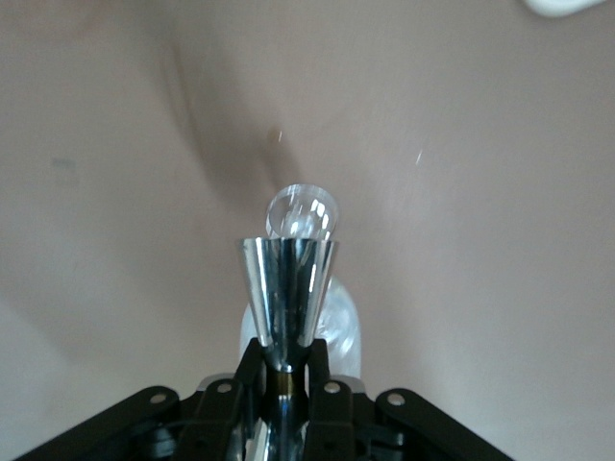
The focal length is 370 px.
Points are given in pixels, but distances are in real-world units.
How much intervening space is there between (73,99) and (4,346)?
346 mm

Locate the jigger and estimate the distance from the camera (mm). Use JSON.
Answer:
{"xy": [286, 288], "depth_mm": 133}

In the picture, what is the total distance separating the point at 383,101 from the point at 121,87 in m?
0.21

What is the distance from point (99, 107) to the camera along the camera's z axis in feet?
0.98

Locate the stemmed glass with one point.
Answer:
(303, 214)

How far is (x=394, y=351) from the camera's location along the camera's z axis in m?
0.47

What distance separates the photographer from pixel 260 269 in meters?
0.13

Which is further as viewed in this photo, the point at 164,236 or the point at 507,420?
the point at 507,420

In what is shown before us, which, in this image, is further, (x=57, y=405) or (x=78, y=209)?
(x=57, y=405)

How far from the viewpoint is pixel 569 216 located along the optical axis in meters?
0.36

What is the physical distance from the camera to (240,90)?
0.29 meters

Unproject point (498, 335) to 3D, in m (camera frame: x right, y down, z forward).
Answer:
(0.232, 0.125, 0.457)

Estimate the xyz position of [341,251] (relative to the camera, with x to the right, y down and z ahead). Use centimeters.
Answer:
(3.2, 1.7, 38.1)

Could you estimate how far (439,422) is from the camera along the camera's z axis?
0.10 metres

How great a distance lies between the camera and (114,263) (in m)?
0.39

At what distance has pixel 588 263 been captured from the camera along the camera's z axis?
39.5 cm

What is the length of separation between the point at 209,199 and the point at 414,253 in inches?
8.30

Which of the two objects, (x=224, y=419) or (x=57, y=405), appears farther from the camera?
(x=57, y=405)

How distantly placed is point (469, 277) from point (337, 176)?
0.19m
